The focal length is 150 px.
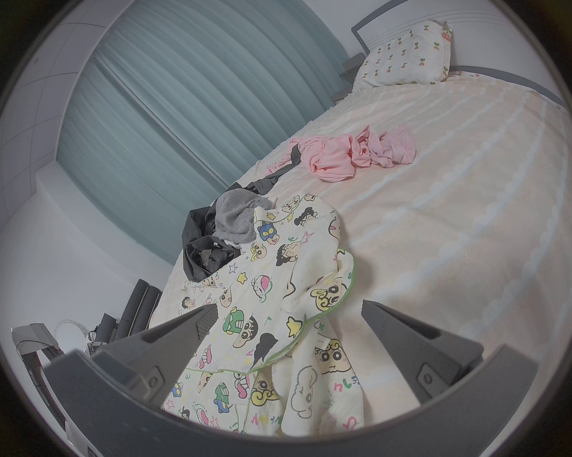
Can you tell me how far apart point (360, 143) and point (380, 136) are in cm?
5.2

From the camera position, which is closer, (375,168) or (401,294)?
(401,294)

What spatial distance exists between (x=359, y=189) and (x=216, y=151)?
1.43 m

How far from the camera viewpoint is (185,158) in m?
1.24

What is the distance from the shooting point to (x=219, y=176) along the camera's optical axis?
4.636ft

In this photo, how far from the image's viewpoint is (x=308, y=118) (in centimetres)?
119.8

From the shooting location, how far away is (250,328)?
193 millimetres

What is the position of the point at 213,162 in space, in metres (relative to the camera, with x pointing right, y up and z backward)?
(-0.686, 0.637, -1.320)

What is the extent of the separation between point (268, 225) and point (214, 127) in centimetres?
134.4

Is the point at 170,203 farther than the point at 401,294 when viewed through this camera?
Yes

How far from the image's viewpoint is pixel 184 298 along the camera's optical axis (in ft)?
1.25

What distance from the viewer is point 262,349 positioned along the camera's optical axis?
0.15 m

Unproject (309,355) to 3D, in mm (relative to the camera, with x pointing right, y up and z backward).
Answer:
(23, -124, -124)

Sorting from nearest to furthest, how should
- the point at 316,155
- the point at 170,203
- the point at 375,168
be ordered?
the point at 375,168 < the point at 316,155 < the point at 170,203

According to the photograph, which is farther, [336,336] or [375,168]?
[375,168]

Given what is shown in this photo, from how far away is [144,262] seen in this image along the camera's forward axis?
169.6cm

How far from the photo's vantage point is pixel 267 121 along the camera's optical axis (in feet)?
3.87

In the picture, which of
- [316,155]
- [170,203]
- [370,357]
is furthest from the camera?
[170,203]

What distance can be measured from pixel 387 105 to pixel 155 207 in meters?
2.21

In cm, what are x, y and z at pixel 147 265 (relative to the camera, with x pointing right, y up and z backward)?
(-198.0, -52.8, -170.9)

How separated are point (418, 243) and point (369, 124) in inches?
16.60

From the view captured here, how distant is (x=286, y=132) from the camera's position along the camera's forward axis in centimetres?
125.8

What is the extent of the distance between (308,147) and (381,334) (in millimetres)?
386
